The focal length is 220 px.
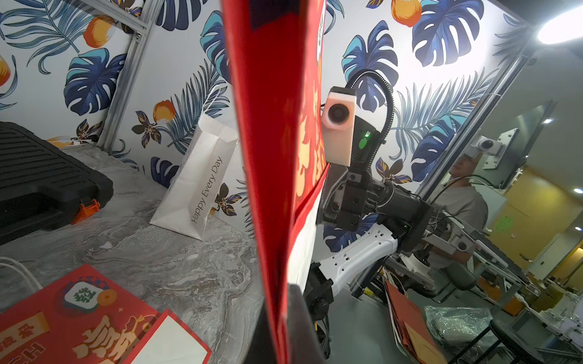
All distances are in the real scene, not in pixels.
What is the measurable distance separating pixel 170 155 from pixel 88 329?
0.571m

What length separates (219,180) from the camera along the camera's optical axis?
23.12 inches

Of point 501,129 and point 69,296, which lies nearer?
point 69,296

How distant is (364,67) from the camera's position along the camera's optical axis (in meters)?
0.678

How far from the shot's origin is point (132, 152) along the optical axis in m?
0.798

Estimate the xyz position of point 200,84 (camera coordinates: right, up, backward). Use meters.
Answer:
(-0.307, 0.308, -0.723)

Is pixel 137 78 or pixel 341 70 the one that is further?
pixel 137 78

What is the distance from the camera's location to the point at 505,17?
24.57 inches

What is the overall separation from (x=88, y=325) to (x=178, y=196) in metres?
0.300

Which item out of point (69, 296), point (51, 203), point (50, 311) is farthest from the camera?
point (51, 203)

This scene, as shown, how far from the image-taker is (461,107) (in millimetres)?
692

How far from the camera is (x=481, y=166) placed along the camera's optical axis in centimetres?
71.1

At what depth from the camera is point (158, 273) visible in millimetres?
467

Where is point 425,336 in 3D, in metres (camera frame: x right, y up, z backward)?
(0.441, -0.476, -0.766)

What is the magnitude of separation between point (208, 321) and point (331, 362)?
0.297 meters

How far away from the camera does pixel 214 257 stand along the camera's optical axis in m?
0.596

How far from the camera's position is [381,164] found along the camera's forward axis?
751 mm

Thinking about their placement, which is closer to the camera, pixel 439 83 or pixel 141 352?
pixel 141 352

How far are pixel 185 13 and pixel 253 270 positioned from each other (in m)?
0.776

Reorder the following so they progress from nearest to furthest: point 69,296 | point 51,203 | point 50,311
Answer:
point 50,311 → point 69,296 → point 51,203

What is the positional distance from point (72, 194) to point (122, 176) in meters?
0.261

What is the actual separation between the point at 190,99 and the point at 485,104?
3.040 feet

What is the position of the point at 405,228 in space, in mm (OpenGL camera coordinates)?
(276, -104, -549)
